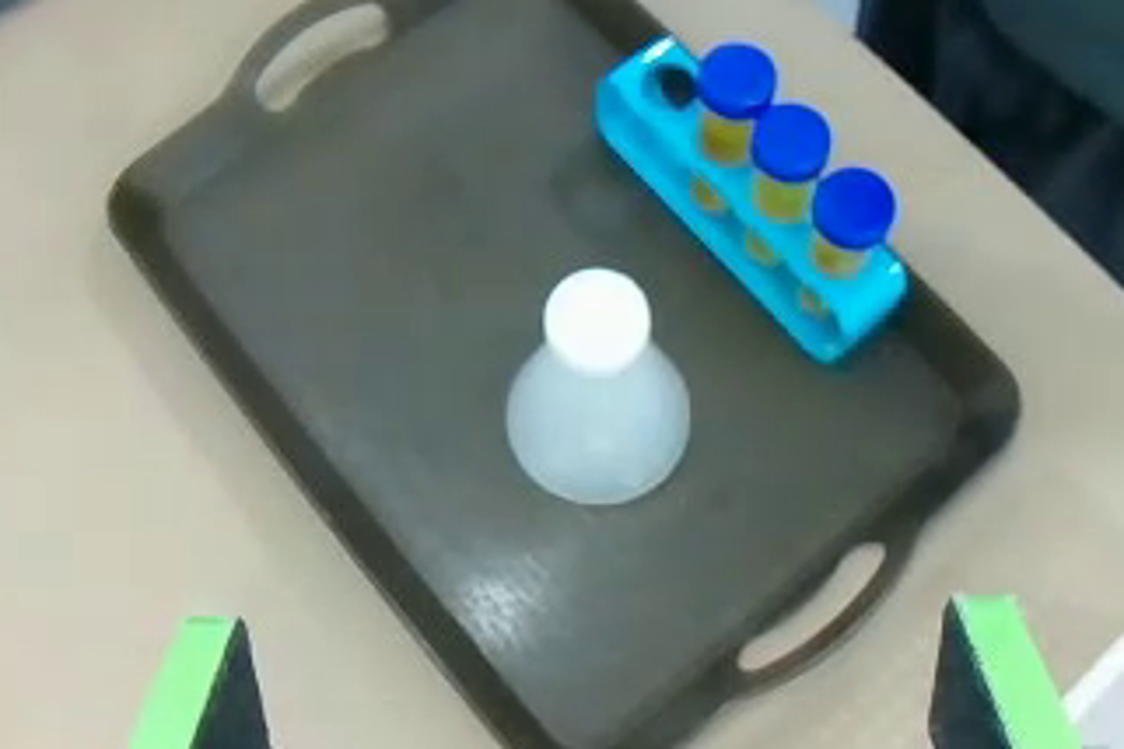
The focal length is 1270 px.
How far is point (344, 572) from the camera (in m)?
0.574
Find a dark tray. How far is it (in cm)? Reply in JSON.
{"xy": [355, 250], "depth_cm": 63.4}
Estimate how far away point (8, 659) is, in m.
0.557
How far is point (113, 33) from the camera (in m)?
0.695
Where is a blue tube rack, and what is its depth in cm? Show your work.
Location: (831, 313)
Opposite edges: (616, 70), (876, 330)
Apparent size = sqrt((876 - 616)**2 + (330 - 70)**2) = 368 px
True size ~ 17.4 cm
Distance from the camera = focal length * true size / apparent size = 1270 * 17.4 / 368 = 60.0 cm
